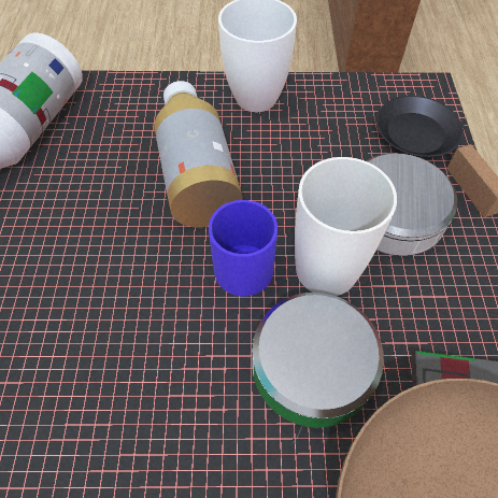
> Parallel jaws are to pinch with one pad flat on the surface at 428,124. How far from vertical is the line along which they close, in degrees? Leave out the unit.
1
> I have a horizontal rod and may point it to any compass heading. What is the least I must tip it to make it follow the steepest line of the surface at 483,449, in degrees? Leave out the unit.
36
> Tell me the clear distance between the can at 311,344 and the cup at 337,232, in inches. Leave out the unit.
0.4
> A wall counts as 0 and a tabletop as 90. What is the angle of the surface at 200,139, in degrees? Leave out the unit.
79
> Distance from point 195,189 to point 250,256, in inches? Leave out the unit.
3.0
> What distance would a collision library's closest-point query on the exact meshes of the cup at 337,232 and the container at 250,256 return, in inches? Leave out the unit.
0.5
